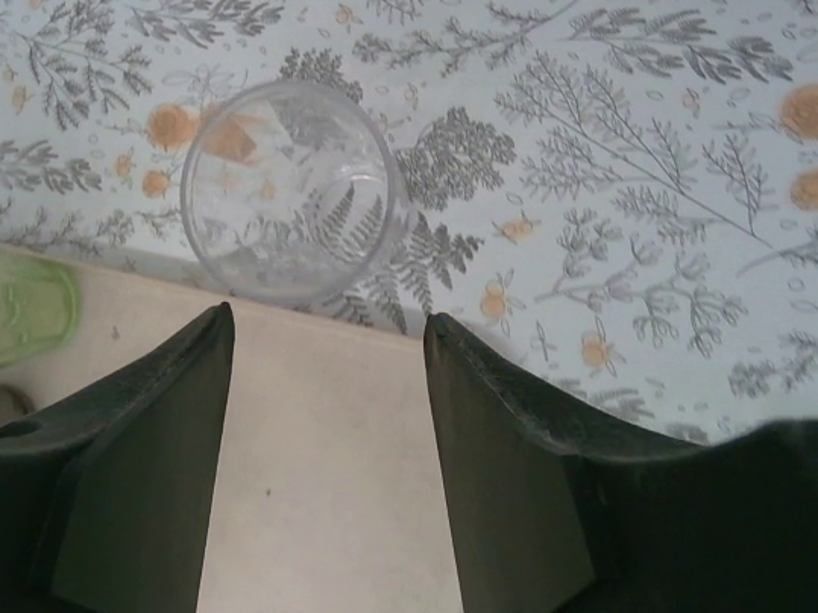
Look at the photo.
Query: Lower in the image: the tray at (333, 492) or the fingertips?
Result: the tray at (333, 492)
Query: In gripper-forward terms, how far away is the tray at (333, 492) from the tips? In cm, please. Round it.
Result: roughly 3 centimeters
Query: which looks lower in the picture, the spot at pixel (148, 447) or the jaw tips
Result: the spot at pixel (148, 447)
